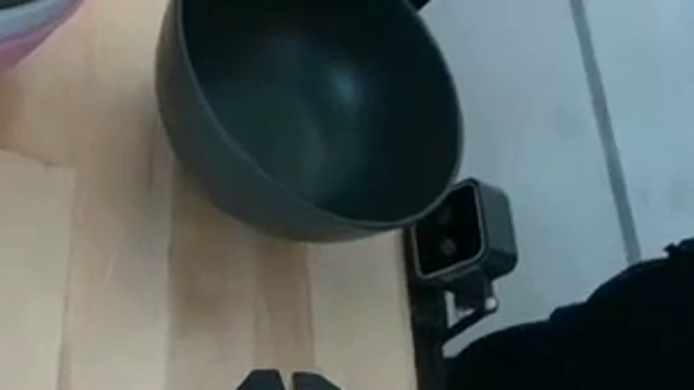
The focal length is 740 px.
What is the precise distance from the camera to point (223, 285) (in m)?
0.335

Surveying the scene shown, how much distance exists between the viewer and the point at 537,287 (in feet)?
5.866

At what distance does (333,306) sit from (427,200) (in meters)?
0.075

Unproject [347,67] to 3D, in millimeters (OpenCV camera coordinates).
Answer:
(-2, -64, 391)

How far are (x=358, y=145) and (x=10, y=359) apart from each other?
197mm

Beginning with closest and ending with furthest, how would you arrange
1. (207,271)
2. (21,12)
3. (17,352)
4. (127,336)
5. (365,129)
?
(21,12) < (17,352) < (127,336) < (207,271) < (365,129)

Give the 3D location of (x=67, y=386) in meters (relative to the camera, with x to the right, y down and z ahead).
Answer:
(-0.108, 0.074, 0.269)

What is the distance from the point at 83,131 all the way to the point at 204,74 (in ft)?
0.208

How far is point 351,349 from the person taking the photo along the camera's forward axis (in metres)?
0.367

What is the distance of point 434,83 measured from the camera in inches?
14.78

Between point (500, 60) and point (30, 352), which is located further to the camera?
point (500, 60)

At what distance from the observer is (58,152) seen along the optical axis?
0.309 meters

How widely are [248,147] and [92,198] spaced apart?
80 mm

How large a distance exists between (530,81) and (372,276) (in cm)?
183.8

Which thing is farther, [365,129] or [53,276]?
[365,129]

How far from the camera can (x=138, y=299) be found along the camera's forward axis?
0.998ft

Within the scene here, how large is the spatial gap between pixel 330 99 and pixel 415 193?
7.7 cm

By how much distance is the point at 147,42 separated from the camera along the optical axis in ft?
1.200

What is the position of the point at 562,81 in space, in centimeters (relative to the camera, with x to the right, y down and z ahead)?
(58.6, -30.9, 224.6)

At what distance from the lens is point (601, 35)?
2.506m

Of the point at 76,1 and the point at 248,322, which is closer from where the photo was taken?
the point at 76,1

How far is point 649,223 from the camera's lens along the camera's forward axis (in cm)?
221.6

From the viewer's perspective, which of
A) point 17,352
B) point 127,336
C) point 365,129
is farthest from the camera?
point 365,129
